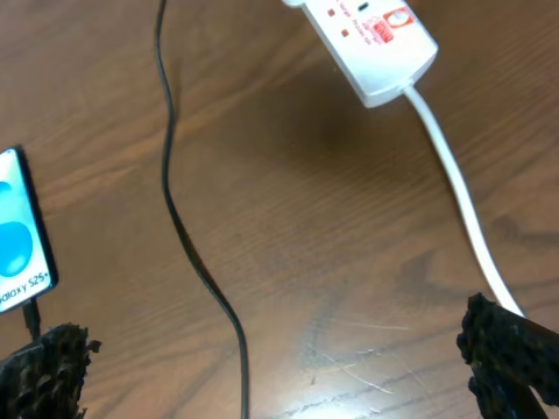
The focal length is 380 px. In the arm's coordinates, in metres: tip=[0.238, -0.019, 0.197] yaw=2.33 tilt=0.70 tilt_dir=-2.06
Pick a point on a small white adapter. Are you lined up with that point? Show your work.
Small white adapter: at (382, 45)
Going straight down, the gripper lands at: (329, 313)
Error right in the image ≈ 0.050 m
Error up in the image ≈ 0.198 m
Image right, in the arm's axes = (cos(yaw), sin(yaw)) = (cos(2.33), sin(2.33)) = (-0.688, 0.725)
Image up, in the arm's axes = (-sin(yaw), cos(yaw)) = (-0.725, -0.688)
Move = error right × image right + error up × image up = 0.050 × (-0.688, 0.725) + 0.198 × (-0.725, -0.688) = (-0.178, -0.100) m
Goal = tip + move = (0.238, -0.019) + (-0.178, -0.100) = (0.060, -0.119) m
Length of the move = √((-0.178)² + (-0.100)²) = 0.204 m
Lined up (within 0.02 m)? 0.204 ≥ 0.02, so no
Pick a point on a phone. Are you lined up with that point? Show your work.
Phone: at (7, 217)
Going straight down, the gripper lands at: (329, 313)
Error right in the image ≈ -0.314 m
Error up in the image ≈ 0.088 m
Image right, in the arm's axes = (cos(yaw), sin(yaw)) = (cos(2.33), sin(2.33)) = (-0.688, 0.725)
Image up, in the arm's axes = (-sin(yaw), cos(yaw)) = (-0.725, -0.688)
Move = error right × image right + error up × image up = -0.314 × (-0.688, 0.725) + 0.088 × (-0.725, -0.688) = (0.152, -0.288) m
Goal = tip + move = (0.238, -0.019) + (0.152, -0.288) = (0.390, -0.307) m
Length of the move = √(0.152² + (-0.288)²) = 0.326 m
Lined up (within 0.02 m)? 0.326 ≥ 0.02, so no
